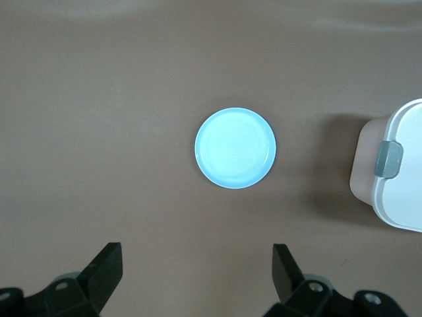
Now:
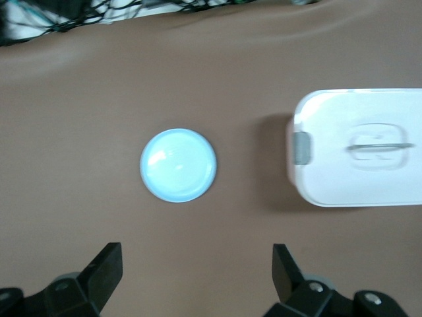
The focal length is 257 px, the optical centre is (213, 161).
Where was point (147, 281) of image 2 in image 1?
[176, 261]
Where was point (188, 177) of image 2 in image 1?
[242, 163]
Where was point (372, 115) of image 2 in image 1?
out of view
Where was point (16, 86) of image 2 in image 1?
[73, 25]
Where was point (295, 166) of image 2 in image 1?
[377, 178]
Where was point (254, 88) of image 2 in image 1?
[334, 80]
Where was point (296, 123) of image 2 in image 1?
[390, 130]
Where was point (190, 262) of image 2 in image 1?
[225, 251]
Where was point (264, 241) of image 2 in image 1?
[305, 245]
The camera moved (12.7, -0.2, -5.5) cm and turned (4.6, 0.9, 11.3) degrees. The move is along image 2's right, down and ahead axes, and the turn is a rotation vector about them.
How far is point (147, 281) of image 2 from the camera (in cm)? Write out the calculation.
In image 1: (176, 261)
Lens distortion: small
Corrected for the turn = (176, 261) rotated by (-4.6, -0.9, -11.3) degrees = (194, 292)
Disparity in x = 194 - 147 = 47 px
Pixels from centre = 194 - 213 = -19 px
Depth = (focal length * move right - pixels from centre * move ahead) / disparity = (257 * 12.7 - (-19) * (-5.5)) / 47 = (3263.9 - 104.5) / 47 = 3159.4 / 47 = 67.2 cm
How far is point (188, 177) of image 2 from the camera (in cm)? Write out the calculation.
In image 1: (242, 163)
Lens distortion: small
Corrected for the turn = (242, 163) rotated by (-4.6, -0.9, -11.3) degrees = (240, 178)
Disparity in x = 240 - 188 = 52 px
Pixels from centre = 240 - 213 = 27 px
Depth = (focal length * move right - pixels from centre * move ahead) / disparity = (257 * 12.7 - 27 * (-5.5)) / 52 = (3263.9 - (-148.5)) / 52 = 3412.4 / 52 = 65.6 cm
